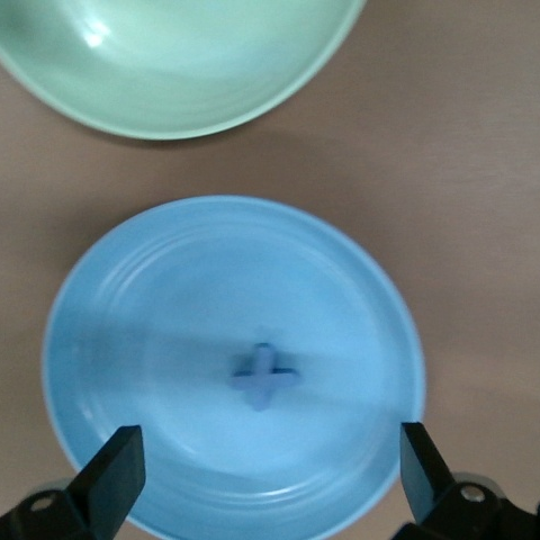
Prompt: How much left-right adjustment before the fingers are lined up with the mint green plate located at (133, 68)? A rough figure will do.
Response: It's 8 cm left.

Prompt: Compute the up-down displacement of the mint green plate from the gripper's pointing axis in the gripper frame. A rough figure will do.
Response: About 16 cm up.

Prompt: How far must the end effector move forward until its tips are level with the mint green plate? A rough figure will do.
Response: That'd be 8 cm.

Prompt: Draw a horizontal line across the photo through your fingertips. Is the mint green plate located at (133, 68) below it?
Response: No.

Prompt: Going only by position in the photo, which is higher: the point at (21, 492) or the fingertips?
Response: The fingertips are higher in the photo.

